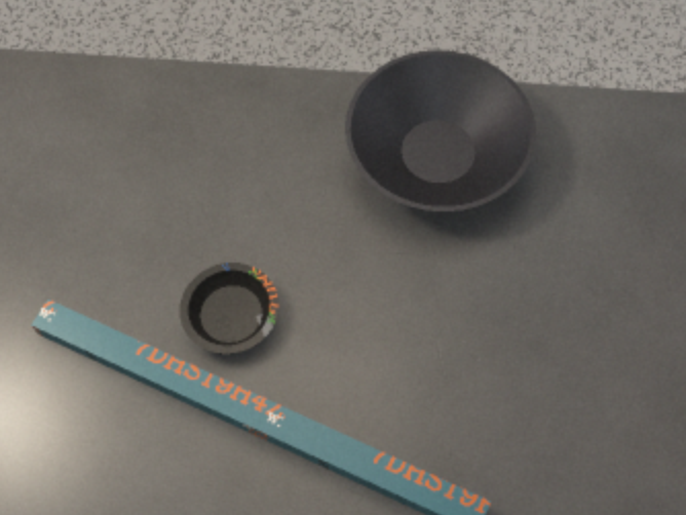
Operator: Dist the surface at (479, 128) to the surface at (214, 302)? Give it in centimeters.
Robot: 17.7 cm
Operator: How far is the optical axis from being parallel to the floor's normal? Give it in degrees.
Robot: 26 degrees
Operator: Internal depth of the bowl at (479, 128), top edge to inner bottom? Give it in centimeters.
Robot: 2.4 cm
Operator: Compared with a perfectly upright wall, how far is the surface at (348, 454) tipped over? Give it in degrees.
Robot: 90 degrees
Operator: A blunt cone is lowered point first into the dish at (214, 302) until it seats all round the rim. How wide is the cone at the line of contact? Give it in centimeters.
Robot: 4.2 cm
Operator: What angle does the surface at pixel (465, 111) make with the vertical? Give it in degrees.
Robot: 51 degrees
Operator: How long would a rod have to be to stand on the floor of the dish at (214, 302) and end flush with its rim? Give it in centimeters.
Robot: 0.9 cm
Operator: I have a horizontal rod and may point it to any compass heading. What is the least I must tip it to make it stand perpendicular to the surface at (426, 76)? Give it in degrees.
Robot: 49 degrees
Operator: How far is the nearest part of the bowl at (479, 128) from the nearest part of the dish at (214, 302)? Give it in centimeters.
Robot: 7.2 cm
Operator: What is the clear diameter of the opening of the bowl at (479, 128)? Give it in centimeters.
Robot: 9.8 cm
